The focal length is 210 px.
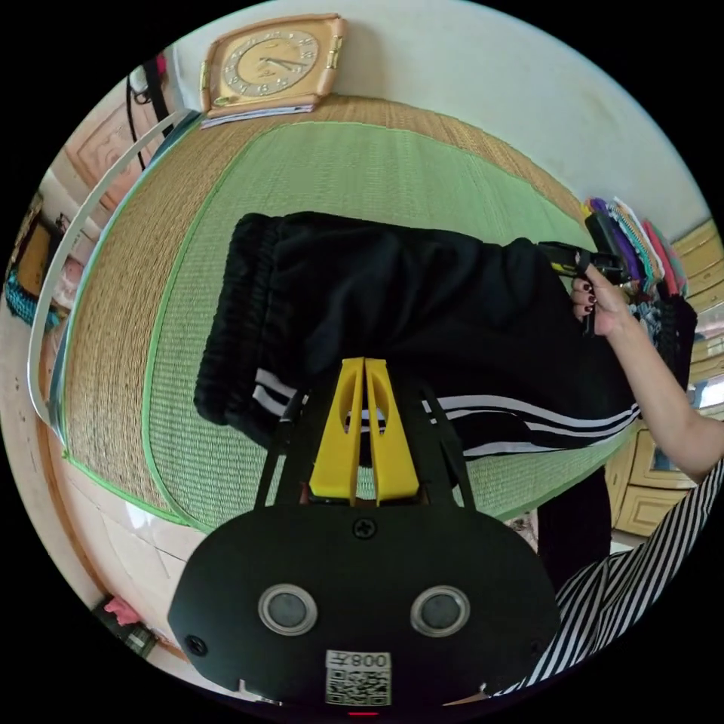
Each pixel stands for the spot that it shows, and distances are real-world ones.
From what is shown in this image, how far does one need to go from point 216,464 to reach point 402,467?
203 mm

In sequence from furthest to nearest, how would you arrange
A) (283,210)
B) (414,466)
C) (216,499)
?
(283,210), (216,499), (414,466)

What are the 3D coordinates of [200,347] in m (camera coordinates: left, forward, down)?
(0.175, 0.186, -0.023)

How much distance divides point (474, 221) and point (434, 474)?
0.393m

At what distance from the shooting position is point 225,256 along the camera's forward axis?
203 millimetres

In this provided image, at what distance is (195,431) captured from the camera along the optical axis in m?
0.171

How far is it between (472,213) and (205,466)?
52.2cm

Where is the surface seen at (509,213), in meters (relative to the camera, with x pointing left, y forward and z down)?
(-0.290, 0.300, -0.313)

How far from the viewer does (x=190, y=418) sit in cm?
17.2

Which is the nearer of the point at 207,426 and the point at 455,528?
the point at 455,528

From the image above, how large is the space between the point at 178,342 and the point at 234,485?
16.6 cm

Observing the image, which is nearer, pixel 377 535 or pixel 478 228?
pixel 377 535

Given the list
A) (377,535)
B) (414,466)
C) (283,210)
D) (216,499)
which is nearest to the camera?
(377,535)

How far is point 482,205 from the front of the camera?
0.950 ft

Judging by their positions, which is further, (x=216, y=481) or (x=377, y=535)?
(x=216, y=481)

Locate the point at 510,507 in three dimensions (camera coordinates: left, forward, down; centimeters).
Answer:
(-19.4, 20.9, 18.6)

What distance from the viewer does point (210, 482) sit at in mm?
165

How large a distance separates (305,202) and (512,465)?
440 mm

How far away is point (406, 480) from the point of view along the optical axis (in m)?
0.064

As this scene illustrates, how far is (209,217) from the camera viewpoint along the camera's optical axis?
0.667 ft

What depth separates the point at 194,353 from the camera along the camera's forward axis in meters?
0.184

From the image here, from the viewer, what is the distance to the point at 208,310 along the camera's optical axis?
19.2 centimetres

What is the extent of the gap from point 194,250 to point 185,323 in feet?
0.342
